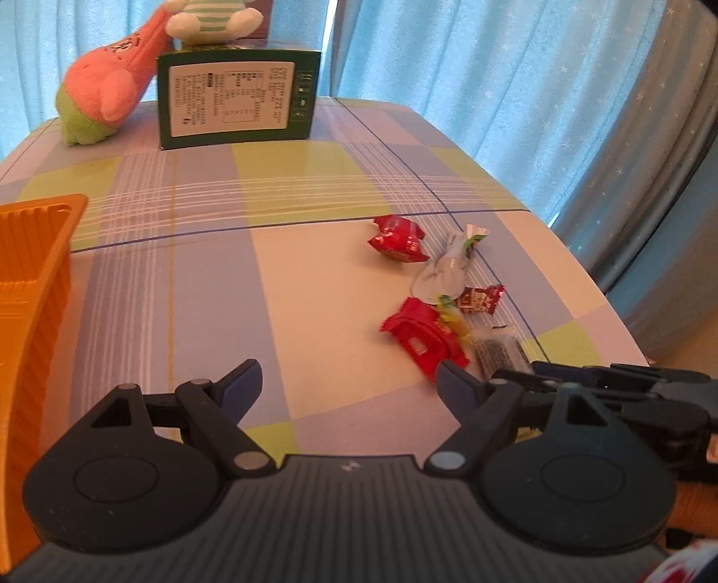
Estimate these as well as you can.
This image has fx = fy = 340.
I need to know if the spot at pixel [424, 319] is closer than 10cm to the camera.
no
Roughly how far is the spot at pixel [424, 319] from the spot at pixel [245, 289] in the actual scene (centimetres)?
That's roughly 13.2cm.
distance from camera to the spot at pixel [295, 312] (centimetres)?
Somewhere near 23.9cm.
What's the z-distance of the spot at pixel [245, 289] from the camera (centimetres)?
It's about 24.4cm away.
